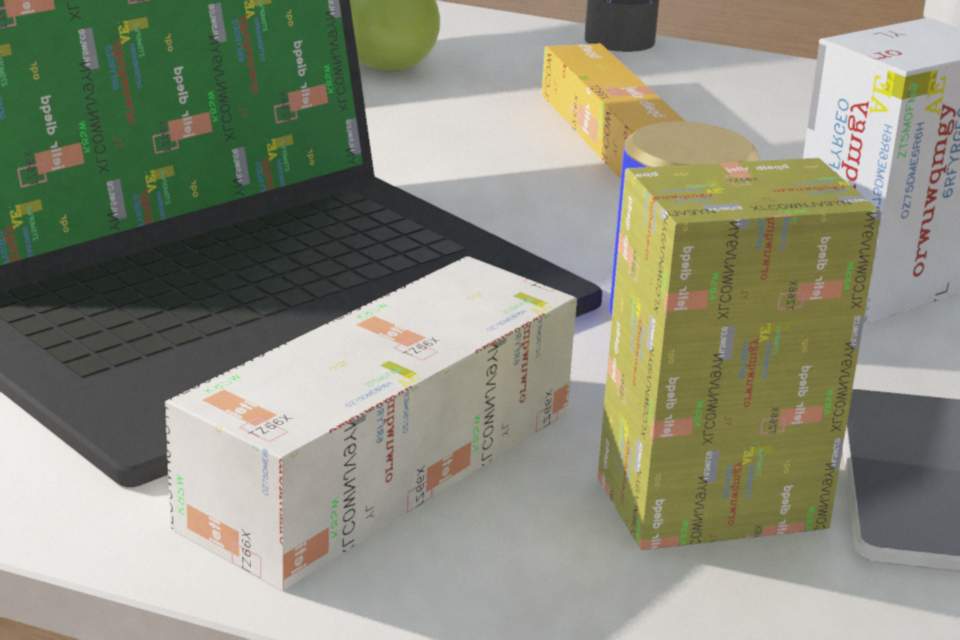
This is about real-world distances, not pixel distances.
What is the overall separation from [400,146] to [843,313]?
0.53m

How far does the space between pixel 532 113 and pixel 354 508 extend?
586 millimetres

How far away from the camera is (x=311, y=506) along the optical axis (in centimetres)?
75.1

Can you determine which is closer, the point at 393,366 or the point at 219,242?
the point at 393,366

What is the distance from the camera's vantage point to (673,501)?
78.7 cm

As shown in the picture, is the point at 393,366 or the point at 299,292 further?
the point at 299,292

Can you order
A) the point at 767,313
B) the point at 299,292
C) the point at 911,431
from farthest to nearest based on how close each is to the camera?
the point at 299,292
the point at 911,431
the point at 767,313

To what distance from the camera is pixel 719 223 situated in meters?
0.73

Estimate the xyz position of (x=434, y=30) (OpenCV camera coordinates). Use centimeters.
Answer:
(-3.5, -22.5, 135.3)

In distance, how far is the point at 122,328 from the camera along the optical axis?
938mm

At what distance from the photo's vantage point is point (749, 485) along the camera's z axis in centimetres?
79.4

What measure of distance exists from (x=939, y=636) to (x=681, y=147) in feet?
1.04

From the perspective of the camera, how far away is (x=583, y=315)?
1.01m

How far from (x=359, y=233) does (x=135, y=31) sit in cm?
17.8

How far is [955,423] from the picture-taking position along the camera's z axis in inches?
35.35

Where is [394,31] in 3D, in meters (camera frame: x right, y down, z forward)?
(-0.065, -0.220, 1.330)

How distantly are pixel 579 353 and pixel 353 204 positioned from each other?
0.21 meters

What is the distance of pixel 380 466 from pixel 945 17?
0.68 meters

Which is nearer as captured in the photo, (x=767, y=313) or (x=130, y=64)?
(x=767, y=313)

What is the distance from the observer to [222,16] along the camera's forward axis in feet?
3.47

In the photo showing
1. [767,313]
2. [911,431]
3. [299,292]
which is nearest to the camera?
[767,313]

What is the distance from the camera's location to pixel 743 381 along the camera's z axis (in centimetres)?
76.7

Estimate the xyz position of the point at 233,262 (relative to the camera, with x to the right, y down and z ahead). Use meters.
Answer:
(-0.144, -0.034, 1.018)
